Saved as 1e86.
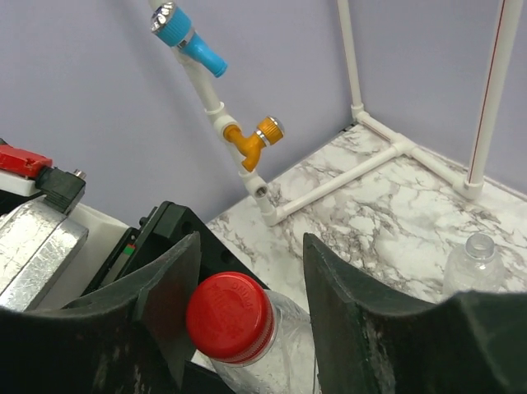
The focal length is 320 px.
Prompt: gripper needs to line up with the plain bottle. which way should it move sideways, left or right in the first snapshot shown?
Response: right

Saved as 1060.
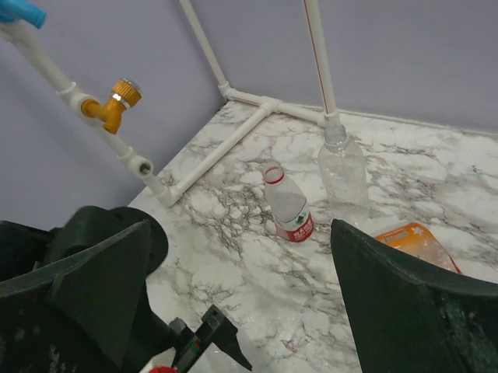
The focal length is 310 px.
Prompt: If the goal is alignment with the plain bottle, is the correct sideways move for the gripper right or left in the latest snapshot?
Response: right

